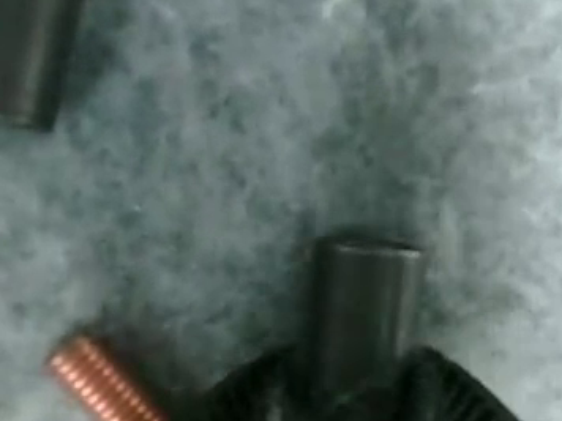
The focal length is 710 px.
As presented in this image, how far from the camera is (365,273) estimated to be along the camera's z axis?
10.4cm

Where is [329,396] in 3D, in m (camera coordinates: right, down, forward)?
(0.007, 0.027, 0.103)

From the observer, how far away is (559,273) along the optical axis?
128mm

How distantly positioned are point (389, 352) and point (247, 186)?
0.146 feet

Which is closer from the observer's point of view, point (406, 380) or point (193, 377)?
point (406, 380)

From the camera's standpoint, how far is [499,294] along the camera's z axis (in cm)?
12.9

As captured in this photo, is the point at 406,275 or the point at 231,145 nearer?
the point at 406,275

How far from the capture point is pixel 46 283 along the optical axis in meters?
0.135

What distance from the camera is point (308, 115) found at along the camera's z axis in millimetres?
130

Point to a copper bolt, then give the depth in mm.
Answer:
[106,396], 129 mm

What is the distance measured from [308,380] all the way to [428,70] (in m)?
0.059

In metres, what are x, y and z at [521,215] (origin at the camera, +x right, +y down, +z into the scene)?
(0.044, 0.001, 0.128)

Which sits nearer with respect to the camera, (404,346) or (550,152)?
(404,346)

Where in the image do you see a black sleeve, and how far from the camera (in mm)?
[370,292], 103 mm

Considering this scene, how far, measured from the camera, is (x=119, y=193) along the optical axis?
0.437 ft

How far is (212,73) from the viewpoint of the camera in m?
0.129

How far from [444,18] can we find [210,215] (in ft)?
0.180

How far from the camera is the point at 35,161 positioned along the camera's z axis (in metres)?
0.133

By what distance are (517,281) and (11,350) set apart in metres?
0.093
